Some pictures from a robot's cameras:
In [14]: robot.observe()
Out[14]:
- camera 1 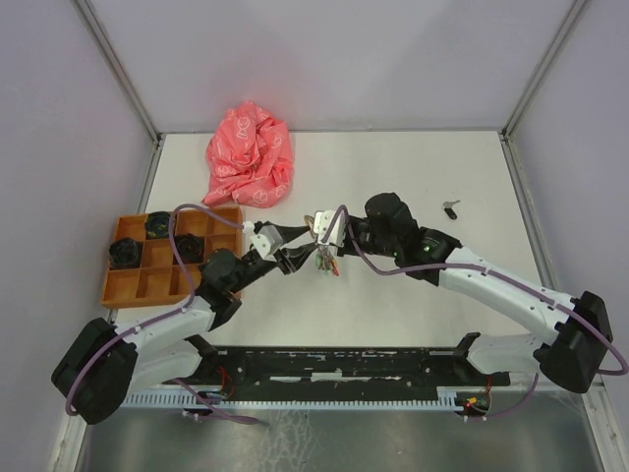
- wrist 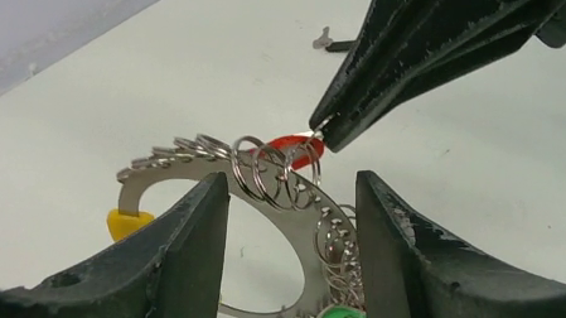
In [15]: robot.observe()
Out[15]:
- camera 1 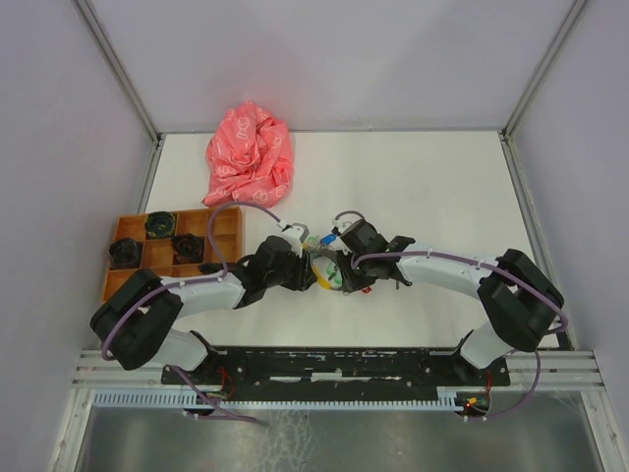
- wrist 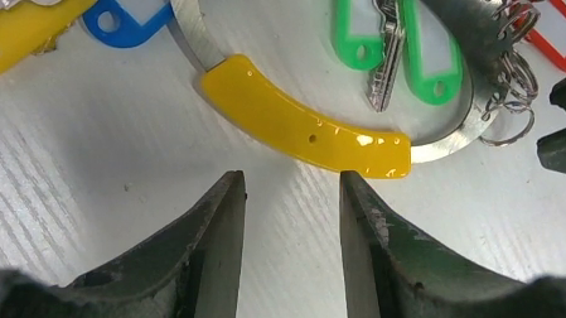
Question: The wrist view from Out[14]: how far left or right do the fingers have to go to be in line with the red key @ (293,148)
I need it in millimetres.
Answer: 1 millimeter to the right.

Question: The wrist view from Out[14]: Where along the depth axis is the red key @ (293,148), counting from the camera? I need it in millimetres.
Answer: 160 millimeters.

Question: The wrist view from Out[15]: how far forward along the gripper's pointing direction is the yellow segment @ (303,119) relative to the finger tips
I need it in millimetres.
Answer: 23 millimeters.

